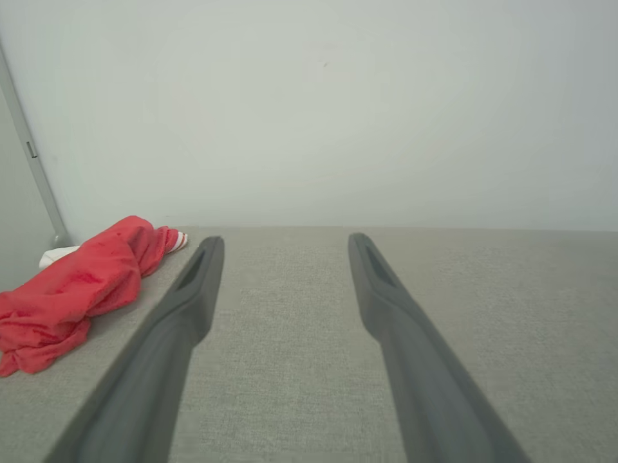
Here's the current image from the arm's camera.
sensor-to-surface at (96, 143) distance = 0.651 meters
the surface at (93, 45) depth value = 0.563 meters
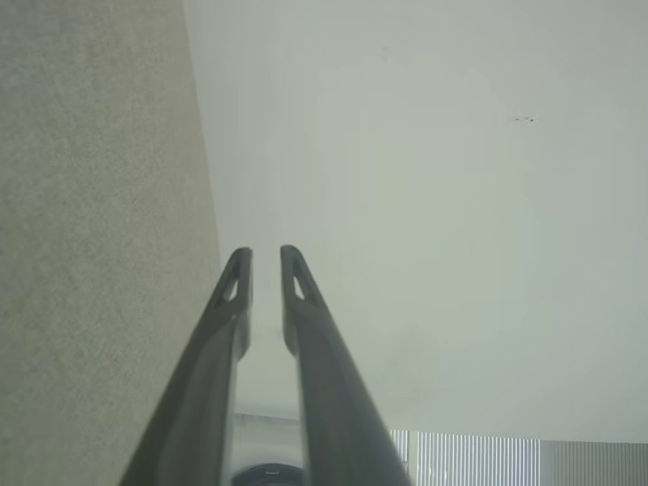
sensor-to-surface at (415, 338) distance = 0.951 meters
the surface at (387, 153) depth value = 0.619 meters
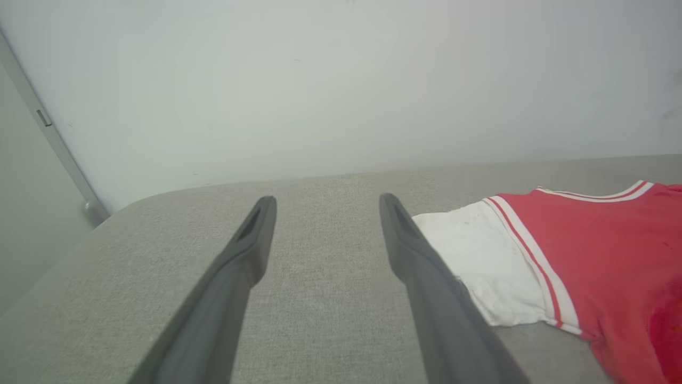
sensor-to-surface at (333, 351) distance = 0.180 meters
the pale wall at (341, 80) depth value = 0.509 meters
